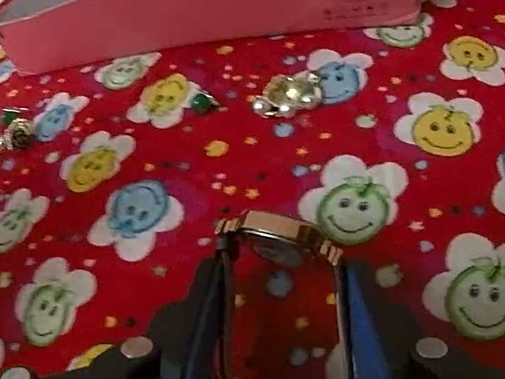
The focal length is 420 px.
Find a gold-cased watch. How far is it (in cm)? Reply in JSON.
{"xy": [258, 225], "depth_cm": 11.4}
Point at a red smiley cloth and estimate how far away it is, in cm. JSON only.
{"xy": [486, 150], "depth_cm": 15.4}
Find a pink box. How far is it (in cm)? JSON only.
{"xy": [76, 11], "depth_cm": 21.2}
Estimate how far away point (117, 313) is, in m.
0.135
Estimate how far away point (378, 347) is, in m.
0.074
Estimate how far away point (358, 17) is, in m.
0.213
